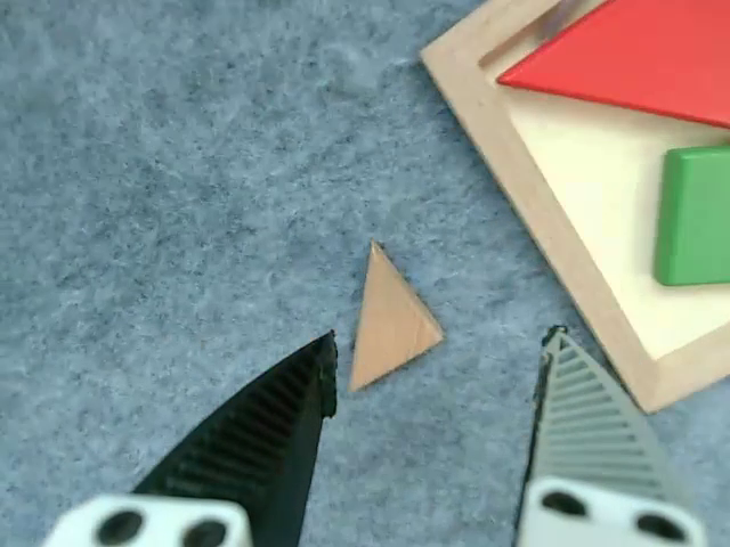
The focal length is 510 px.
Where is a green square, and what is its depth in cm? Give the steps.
Pixel: (696, 217)
Edge pixels: (691, 147), (691, 284)
Span in the image = 284 − 147 = 137 px
True span ≈ 3.6 cm
Distance from the camera = focal length × true span ÷ span in the image = 510 × 3.6 ÷ 137 = 13.4 cm
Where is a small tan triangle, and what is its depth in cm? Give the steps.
Pixel: (388, 320)
Edge pixels: (360, 315), (441, 327)
Span in the image = √((441 − 360)² + (327 − 315)²) = 82 px
True span ≈ 2.4 cm
Distance from the camera = focal length × true span ÷ span in the image = 510 × 2.4 ÷ 82 = 14.9 cm
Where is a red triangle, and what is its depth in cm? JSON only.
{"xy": [639, 57], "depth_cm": 12.0}
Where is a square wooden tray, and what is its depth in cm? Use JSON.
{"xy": [512, 172], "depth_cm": 13.2}
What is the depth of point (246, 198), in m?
0.146
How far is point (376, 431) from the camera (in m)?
0.172
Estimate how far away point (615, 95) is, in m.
0.123
